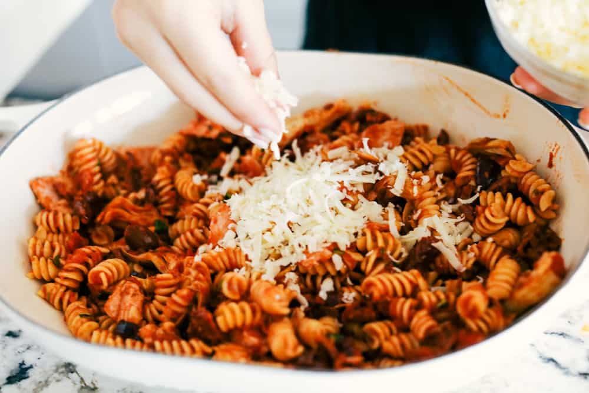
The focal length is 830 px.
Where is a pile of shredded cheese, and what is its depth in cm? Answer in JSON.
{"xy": [324, 209], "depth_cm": 47.4}
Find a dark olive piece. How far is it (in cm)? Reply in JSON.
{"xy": [141, 238], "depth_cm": 49.2}
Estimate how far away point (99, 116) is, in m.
0.576
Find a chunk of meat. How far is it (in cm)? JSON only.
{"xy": [314, 120], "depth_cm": 57.0}
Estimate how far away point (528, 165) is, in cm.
48.0
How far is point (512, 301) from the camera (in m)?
0.409
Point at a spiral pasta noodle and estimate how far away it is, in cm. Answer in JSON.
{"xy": [393, 284], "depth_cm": 43.1}
